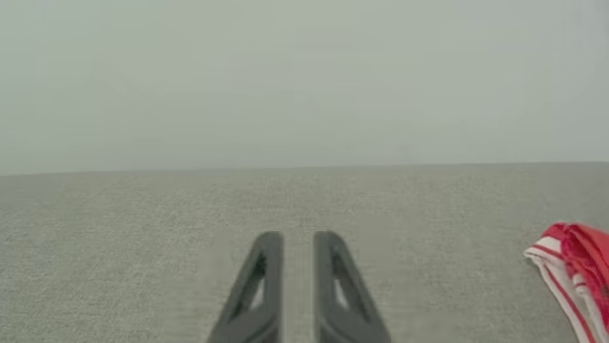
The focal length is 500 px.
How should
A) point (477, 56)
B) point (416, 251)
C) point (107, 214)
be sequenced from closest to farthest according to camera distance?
point (416, 251) → point (107, 214) → point (477, 56)

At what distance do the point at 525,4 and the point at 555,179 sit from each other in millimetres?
254

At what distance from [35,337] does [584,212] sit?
0.383 metres

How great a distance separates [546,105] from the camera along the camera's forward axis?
0.636m

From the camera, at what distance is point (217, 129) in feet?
2.213

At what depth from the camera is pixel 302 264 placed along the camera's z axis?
316 mm

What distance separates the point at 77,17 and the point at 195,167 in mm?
239

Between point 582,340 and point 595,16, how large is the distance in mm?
473

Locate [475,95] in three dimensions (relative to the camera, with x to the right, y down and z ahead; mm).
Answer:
(213, -96, 638)

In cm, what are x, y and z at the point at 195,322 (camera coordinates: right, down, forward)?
(-6.2, 8.4, 27.1)

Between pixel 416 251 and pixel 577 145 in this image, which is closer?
pixel 416 251

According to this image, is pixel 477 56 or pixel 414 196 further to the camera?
pixel 477 56

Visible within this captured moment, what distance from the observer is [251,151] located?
0.684m

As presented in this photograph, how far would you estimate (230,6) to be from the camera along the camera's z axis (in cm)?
61.3

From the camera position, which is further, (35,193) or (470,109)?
(470,109)

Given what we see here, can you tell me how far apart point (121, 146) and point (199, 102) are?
134 millimetres

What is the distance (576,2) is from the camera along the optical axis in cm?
58.8

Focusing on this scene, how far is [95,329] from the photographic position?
268 millimetres

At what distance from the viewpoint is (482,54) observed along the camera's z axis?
61.8 centimetres

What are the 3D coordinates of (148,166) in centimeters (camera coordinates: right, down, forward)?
(-22.3, -0.8, 70.3)

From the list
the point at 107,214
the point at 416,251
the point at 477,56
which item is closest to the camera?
the point at 416,251

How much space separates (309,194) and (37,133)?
18.79 inches

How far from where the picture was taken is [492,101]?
0.638m
